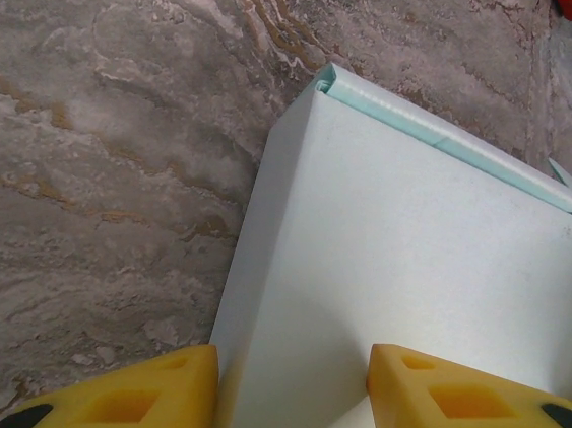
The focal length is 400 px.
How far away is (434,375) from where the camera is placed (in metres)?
0.072

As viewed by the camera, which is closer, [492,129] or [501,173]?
[501,173]

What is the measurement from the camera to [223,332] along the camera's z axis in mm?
107

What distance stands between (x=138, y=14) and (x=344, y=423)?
12.2 centimetres

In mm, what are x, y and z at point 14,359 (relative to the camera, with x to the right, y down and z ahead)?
(-65, 35, 94)

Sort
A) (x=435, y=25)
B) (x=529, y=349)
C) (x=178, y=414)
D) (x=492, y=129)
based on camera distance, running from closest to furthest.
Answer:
(x=178, y=414) → (x=529, y=349) → (x=435, y=25) → (x=492, y=129)

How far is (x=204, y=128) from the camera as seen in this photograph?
125 millimetres

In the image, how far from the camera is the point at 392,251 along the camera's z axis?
3.97 inches

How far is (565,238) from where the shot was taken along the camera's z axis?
0.127 metres

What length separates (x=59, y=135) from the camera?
10.2cm

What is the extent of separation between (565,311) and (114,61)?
158 mm

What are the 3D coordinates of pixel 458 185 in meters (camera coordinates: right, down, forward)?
(0.049, -0.008, 0.112)

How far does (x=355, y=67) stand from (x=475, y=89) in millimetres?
93

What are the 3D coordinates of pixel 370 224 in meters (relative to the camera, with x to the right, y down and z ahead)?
(0.021, 0.003, 0.099)

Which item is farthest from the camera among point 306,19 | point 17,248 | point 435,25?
point 435,25

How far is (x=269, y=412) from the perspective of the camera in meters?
0.082

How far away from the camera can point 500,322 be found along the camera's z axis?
113mm

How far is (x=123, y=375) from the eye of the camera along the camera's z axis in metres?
0.074

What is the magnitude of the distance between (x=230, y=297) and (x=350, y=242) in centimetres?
3.9

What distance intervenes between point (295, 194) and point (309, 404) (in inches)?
1.84

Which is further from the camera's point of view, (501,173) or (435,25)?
(435,25)

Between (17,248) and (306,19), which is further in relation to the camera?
(306,19)

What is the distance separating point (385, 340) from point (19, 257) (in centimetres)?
9.1
